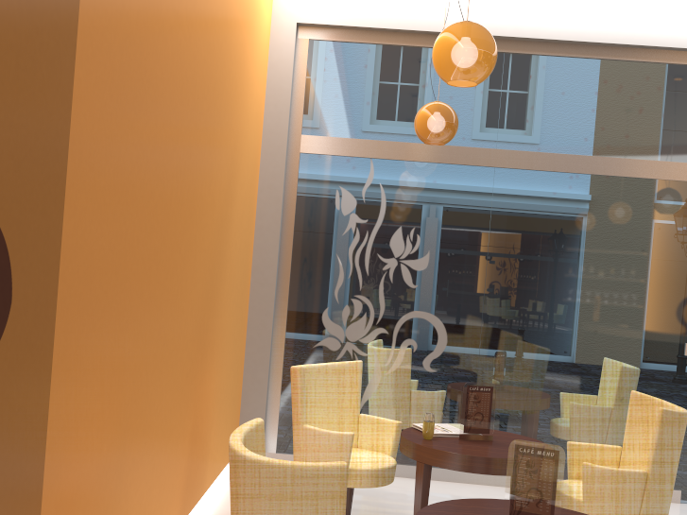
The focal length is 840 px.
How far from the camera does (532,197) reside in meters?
6.60

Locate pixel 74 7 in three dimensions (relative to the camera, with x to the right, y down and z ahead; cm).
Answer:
(-81, -76, 255)

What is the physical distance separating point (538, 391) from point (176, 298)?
137 inches

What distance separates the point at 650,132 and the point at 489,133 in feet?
4.06

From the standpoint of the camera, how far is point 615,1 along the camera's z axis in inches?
257

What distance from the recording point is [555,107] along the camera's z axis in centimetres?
661

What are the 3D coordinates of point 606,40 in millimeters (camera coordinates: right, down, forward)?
(2016, -1667, 6514)

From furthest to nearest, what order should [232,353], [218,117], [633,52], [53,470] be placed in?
[633,52]
[232,353]
[218,117]
[53,470]

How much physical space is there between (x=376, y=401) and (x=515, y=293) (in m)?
1.38

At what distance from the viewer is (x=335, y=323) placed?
21.8 feet

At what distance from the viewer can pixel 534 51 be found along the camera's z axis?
6.61m

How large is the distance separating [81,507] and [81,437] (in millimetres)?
268

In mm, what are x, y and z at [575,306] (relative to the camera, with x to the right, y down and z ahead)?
(1818, 386, 6574)

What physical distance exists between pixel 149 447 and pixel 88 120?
5.65ft

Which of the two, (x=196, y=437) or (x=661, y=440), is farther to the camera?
(x=196, y=437)

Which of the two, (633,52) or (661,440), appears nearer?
(661,440)

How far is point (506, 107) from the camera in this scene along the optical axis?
21.7 feet

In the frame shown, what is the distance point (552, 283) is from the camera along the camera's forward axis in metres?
6.58

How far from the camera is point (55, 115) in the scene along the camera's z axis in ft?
8.07

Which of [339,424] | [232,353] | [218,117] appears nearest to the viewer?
[218,117]

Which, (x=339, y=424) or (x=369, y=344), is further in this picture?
(x=369, y=344)

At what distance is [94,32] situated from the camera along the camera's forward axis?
2.74 metres

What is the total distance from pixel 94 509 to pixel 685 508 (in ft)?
16.1
